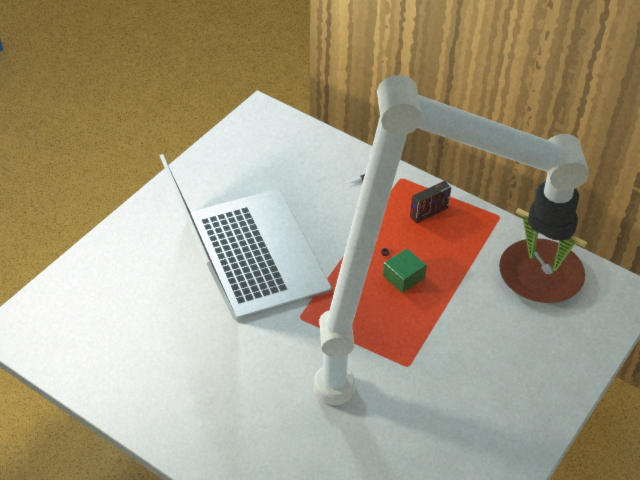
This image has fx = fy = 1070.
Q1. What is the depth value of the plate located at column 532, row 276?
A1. Roughly 2.33 m.

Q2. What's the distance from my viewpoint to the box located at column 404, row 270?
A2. Close to 2.29 m.

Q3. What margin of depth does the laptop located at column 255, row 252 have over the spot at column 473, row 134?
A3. Estimated 0.75 m.

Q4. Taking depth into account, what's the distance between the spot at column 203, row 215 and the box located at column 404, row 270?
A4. Close to 0.49 m.

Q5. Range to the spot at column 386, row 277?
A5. That's 2.32 m.

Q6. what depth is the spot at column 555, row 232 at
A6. I'd say 1.76 m.

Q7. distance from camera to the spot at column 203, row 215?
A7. The depth is 2.43 m.

